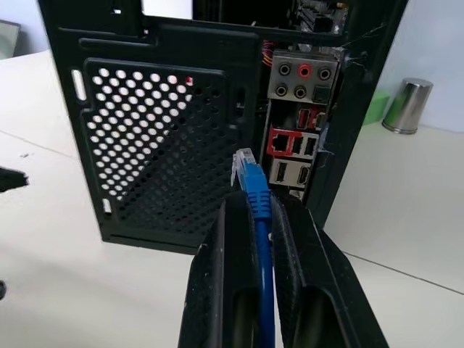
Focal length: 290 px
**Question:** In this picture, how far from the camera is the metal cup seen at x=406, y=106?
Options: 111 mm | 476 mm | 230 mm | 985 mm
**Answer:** 476 mm

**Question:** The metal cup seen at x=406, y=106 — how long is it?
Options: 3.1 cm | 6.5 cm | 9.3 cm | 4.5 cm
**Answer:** 9.3 cm

